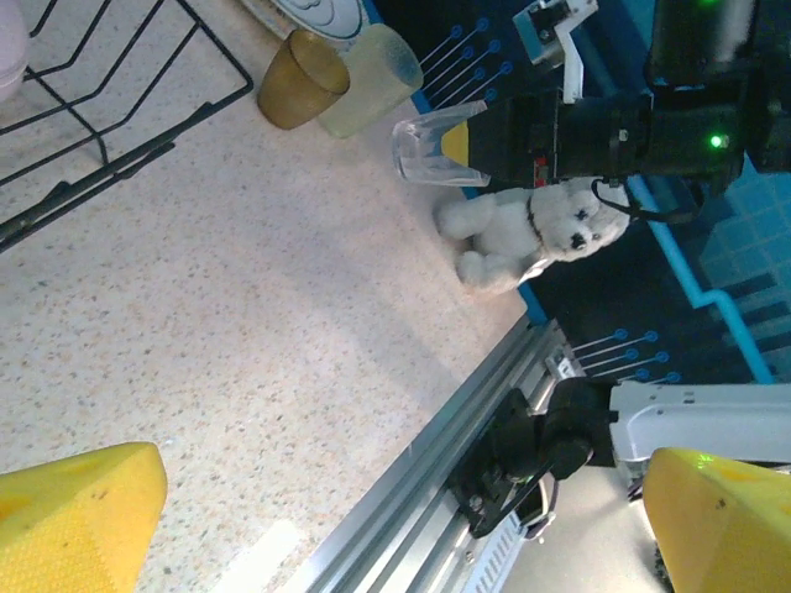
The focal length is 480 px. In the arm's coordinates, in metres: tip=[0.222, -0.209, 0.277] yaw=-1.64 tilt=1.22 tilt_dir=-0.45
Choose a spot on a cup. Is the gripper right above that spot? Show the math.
Cup: pixel (305, 79)
Where the gripper would land: (51, 555)
Offset right in the picture ≈ 0.049 m
Offset up in the picture ≈ 0.388 m
Picture right, in the arm's axes = (cos(yaw), sin(yaw)) = (cos(-1.64), sin(-1.64)) = (-0.069, -0.998)
Picture up, in the arm's axes = (-sin(yaw), cos(yaw)) = (0.998, -0.069)
Move = offset right × picture right + offset up × picture up = 0.049 × (-0.069, -0.998) + 0.388 × (0.998, -0.069) = (0.384, -0.076) m
New position = tip + move = (0.222, -0.209) + (0.384, -0.076) = (0.606, -0.285) m
Distance to move = √(0.384² + (-0.076)²) = 0.391 m
Lined up (within 0.02 m)? 0.391 ≥ 0.02, so no
